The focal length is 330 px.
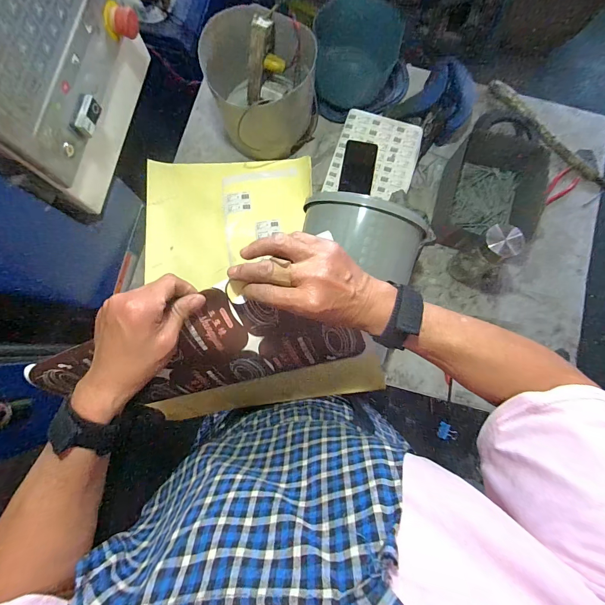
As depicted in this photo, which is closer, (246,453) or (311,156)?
(246,453)

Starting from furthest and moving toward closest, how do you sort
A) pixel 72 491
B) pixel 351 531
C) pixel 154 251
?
1. pixel 154 251
2. pixel 72 491
3. pixel 351 531

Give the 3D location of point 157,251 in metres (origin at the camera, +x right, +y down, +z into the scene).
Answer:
(-0.333, -0.118, 0.751)

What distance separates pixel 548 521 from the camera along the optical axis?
206 millimetres

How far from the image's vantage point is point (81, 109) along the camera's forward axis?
470mm

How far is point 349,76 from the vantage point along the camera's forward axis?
2.580 ft

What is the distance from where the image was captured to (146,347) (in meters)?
0.265

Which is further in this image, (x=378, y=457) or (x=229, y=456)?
(x=229, y=456)

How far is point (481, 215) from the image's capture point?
30.89 inches

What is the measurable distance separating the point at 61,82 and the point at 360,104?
62.0 centimetres

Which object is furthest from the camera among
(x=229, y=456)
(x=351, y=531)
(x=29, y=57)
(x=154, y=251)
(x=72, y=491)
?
(x=154, y=251)

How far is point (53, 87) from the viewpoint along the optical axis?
436 mm

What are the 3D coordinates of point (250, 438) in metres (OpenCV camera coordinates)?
(-0.057, 0.151, 0.364)

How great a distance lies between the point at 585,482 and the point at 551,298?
713 millimetres

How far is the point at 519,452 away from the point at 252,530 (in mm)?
207

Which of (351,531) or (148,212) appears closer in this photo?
(351,531)

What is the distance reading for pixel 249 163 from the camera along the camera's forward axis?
0.789 m

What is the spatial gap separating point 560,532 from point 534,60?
1884 millimetres

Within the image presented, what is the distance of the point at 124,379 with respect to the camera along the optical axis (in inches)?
10.28

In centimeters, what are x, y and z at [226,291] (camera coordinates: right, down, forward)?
(-7.3, -1.1, 31.5)

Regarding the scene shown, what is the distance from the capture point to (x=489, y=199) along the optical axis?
2.553 feet

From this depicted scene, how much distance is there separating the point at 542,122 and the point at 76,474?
45.68 inches

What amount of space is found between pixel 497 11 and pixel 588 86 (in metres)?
0.902
